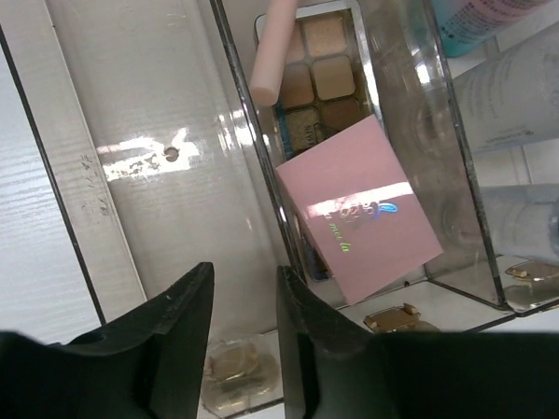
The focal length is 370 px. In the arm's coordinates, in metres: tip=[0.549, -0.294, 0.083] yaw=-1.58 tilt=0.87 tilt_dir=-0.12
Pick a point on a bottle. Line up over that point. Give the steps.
Bottle: pixel (508, 95)
Spot straight below the gripper: (233, 259)
Gap right in the image: about 0.095 m
Gap up in the image: about 0.068 m
Image right, in the arm's axes = (cos(yaw), sin(yaw)) = (cos(-1.58), sin(-1.58)) = (-0.009, -1.000)
Image up, in the arm's axes = (-sin(yaw), cos(yaw)) = (1.000, -0.009)
Move = gap right * image right + gap up * image up = 0.095 * (-0.009, -1.000) + 0.068 * (1.000, -0.009) = (0.067, -0.096) m
Goal = tip + move = (0.549, -0.294) + (0.067, -0.096) = (0.616, -0.390) m
Distance to move = sqrt(0.067^2 + (-0.096)^2) = 0.117 m
Already lined up (within 0.02 m)? 0.117 >= 0.02, so no
